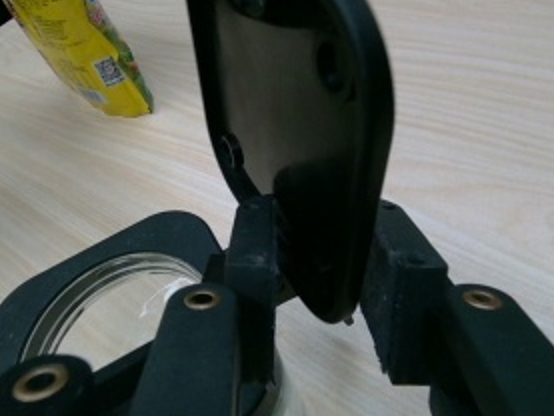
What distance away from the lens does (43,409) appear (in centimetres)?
5.3

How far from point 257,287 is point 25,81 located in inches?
16.52

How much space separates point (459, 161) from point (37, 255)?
25.0 centimetres

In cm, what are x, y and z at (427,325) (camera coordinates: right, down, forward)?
(2.6, 2.0, 7.5)

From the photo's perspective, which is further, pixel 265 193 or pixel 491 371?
pixel 265 193

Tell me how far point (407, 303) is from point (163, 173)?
0.230 m

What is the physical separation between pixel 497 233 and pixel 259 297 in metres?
0.168

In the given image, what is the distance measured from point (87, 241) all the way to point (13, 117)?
0.180m

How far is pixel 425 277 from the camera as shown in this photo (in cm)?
7.2

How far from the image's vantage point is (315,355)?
0.188 metres

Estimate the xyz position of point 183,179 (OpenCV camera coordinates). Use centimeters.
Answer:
(-5.9, -1.8, 27.2)

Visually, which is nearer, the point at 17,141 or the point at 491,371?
the point at 491,371

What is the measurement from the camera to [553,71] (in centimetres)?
26.0

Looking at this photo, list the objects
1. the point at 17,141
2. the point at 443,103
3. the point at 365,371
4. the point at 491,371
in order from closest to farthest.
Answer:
1. the point at 491,371
2. the point at 365,371
3. the point at 443,103
4. the point at 17,141

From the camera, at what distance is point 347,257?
7.1 cm

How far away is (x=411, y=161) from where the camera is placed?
241 mm

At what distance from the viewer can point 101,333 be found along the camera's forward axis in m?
0.217

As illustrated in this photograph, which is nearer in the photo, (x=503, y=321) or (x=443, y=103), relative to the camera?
(x=503, y=321)

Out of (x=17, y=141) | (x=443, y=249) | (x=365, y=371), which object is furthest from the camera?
(x=17, y=141)

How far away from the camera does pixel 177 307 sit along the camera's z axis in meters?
0.067

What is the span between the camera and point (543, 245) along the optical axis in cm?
19.5

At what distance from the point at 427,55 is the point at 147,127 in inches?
7.98

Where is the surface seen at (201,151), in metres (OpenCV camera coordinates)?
(-0.050, -0.037, 0.284)
